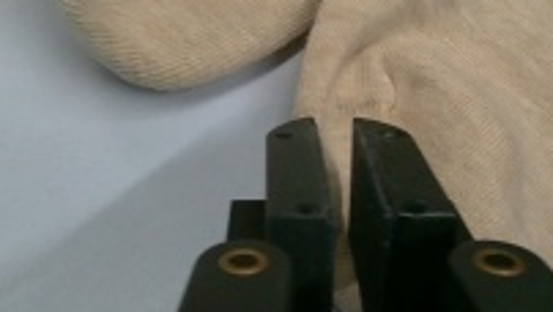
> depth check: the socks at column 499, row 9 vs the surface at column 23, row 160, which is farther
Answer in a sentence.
Of the socks at column 499, row 9 and the surface at column 23, row 160, the one sitting further away is the socks at column 499, row 9.
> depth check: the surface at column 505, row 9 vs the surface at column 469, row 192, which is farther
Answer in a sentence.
Of the surface at column 505, row 9 and the surface at column 469, row 192, the one sitting further away is the surface at column 505, row 9.
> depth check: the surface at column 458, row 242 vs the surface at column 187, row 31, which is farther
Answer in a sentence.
Of the surface at column 458, row 242 and the surface at column 187, row 31, the one sitting further away is the surface at column 187, row 31.
